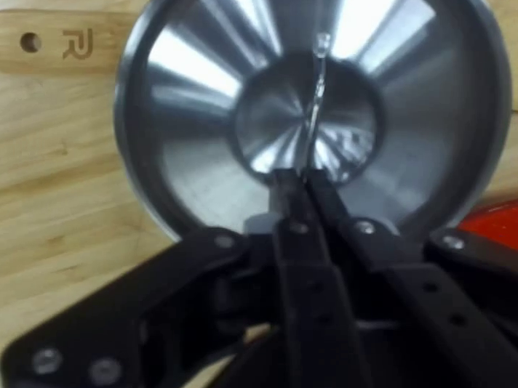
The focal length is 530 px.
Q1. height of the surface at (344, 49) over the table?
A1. 5.4 cm

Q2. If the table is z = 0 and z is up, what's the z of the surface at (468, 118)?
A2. 6.2 cm

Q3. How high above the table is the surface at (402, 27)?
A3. 5.6 cm

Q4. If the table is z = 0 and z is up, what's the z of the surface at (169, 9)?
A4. 4.6 cm

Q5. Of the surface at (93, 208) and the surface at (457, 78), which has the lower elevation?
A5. the surface at (93, 208)

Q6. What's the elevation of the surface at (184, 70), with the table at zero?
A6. 4.5 cm

